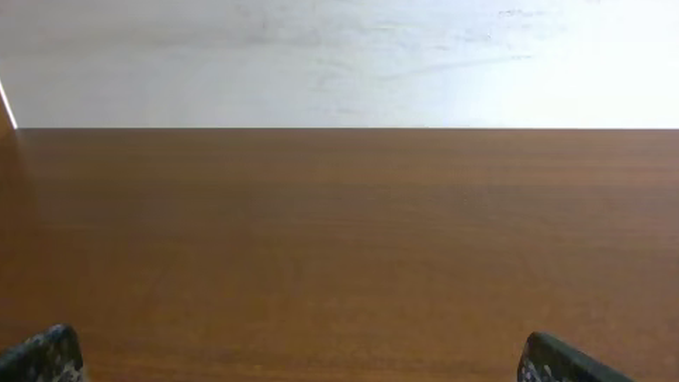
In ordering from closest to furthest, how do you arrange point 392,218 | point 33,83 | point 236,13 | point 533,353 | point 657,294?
point 533,353 → point 657,294 → point 392,218 → point 236,13 → point 33,83

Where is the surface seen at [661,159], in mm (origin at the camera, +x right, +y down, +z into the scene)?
(360, -36, 533)

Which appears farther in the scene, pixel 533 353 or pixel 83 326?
pixel 83 326

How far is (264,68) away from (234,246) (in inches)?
11.42

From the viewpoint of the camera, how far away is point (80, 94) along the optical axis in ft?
2.108

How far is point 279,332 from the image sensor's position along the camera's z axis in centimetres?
32.0

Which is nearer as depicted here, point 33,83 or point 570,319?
point 570,319

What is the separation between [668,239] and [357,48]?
38.3cm

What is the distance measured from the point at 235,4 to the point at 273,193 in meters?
0.257

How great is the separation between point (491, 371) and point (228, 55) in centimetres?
48.8

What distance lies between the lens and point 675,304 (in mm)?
341

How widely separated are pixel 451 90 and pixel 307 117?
7.64 inches

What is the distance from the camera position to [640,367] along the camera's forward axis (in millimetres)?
295

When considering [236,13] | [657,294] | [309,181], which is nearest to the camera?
[657,294]

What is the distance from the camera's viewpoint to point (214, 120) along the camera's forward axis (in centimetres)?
64.5

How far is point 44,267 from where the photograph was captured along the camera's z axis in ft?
1.258

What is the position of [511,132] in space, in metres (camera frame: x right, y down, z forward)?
(0.220, -0.076, 0.605)

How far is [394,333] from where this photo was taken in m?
0.319

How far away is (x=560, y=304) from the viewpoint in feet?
1.120

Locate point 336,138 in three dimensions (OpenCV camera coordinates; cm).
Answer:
(-0.5, -7.0, 60.7)

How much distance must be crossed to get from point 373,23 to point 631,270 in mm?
381

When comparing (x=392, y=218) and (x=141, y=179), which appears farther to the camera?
(x=141, y=179)

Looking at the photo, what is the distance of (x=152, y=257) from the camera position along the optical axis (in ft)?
1.290
